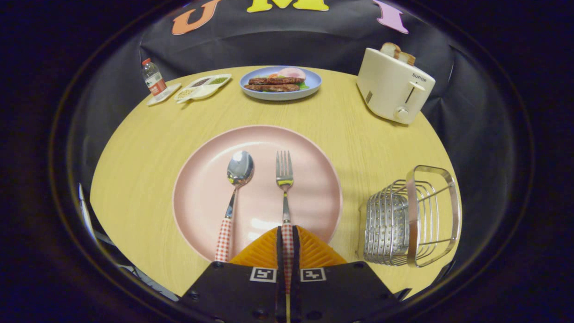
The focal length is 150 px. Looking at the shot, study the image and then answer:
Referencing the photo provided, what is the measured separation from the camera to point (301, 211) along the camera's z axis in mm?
159

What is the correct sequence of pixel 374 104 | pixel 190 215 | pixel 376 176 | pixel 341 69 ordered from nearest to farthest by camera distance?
pixel 190 215
pixel 376 176
pixel 374 104
pixel 341 69

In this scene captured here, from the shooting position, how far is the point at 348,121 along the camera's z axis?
26.9 centimetres

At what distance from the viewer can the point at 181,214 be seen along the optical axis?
0.438ft

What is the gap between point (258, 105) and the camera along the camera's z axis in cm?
29.0

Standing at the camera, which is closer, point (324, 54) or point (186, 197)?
point (186, 197)

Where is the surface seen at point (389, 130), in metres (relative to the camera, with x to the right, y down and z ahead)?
(0.221, -0.079, 0.261)

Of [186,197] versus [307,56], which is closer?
[186,197]

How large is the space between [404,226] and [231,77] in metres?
0.60

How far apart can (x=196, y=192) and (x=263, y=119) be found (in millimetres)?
182

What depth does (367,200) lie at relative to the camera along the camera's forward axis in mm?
173

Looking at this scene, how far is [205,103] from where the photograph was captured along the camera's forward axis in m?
0.30

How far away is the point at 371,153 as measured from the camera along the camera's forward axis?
0.720 feet

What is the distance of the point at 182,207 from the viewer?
0.464 feet

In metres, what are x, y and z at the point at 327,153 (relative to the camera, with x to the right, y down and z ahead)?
(0.059, -0.014, 0.217)

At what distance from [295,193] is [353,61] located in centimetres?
69.3

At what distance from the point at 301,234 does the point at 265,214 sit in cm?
5.5
